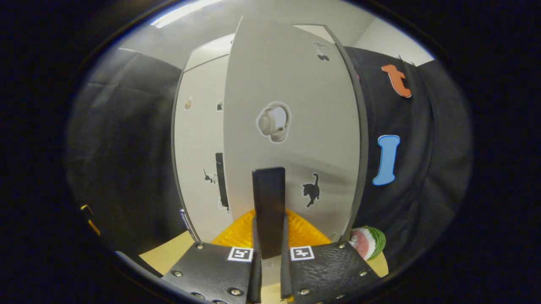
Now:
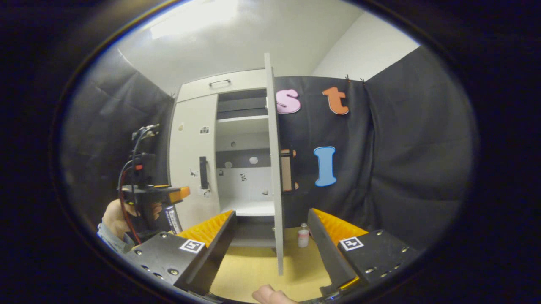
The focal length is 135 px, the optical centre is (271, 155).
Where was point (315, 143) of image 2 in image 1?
[380, 130]
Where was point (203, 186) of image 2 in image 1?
[222, 201]
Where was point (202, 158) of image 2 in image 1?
[218, 156]
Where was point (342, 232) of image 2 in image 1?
on the gripper
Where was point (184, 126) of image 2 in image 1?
[193, 101]
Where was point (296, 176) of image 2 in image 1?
hidden
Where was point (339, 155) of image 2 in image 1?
[401, 147]
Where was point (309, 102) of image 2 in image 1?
[369, 77]
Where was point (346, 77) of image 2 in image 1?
[399, 57]
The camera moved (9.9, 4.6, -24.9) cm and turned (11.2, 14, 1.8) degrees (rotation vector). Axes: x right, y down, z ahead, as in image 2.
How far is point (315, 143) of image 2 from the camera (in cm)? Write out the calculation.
Match in image 1: (380, 130)
Lens distortion: too large to triangulate
Depth by eye ≈ 91.8 cm
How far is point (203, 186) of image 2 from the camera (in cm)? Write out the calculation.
Match in image 1: (222, 201)
Lens distortion: too large to triangulate
Depth by eye ≈ 49.0 cm
